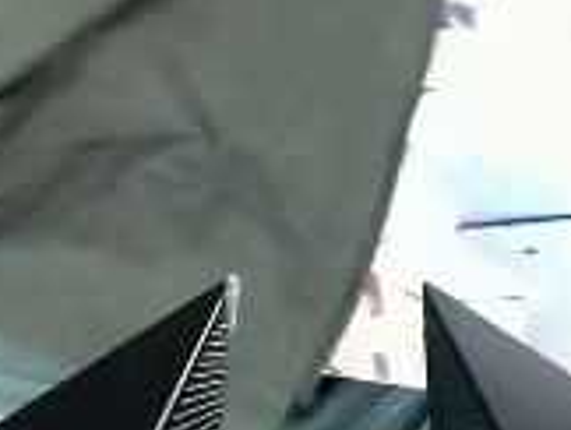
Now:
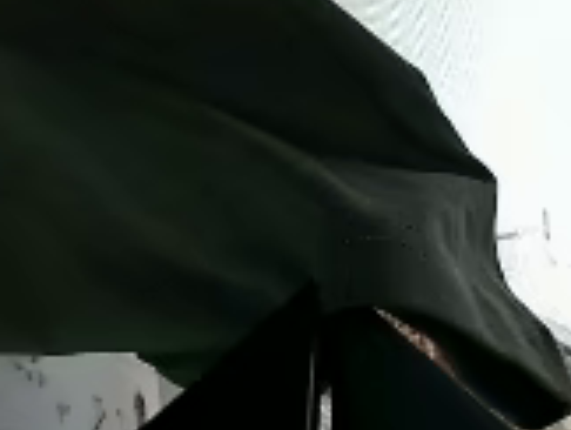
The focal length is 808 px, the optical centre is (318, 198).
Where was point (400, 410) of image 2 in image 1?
on the gripper
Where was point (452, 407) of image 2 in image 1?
on the gripper
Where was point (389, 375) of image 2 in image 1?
on the gripper
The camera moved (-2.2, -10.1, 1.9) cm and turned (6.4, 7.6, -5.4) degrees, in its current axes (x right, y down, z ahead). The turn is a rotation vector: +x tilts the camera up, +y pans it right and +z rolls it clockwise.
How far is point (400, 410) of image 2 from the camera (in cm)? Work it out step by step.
In image 1: it moves with the camera, so can't triangulate
Depth by eye ~ 13.5 cm
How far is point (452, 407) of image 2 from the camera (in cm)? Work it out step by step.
In image 1: it moves with the camera, so can't triangulate
Depth by eye ~ 13.5 cm
